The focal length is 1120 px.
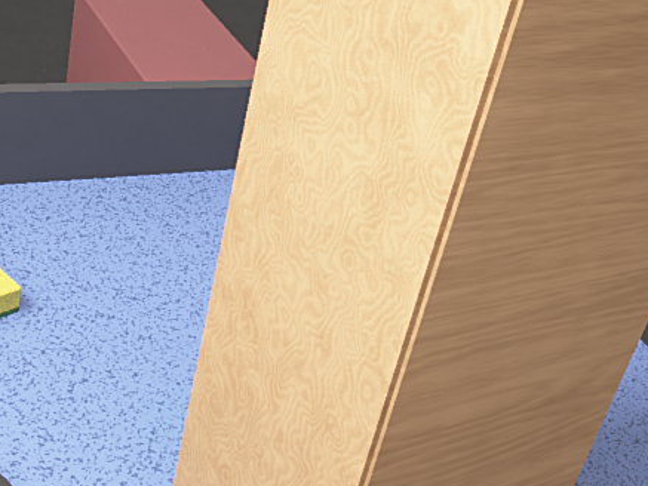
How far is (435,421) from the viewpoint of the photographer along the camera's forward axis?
0.75 m

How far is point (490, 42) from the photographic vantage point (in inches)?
22.93

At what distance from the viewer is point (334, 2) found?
69.8 centimetres

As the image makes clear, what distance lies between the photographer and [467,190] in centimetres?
62.9

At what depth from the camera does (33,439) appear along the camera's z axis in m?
1.06

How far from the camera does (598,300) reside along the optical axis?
77.3cm

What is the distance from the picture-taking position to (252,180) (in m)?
0.81

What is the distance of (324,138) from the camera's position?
0.73 metres

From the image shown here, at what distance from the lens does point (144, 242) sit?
135.7 cm
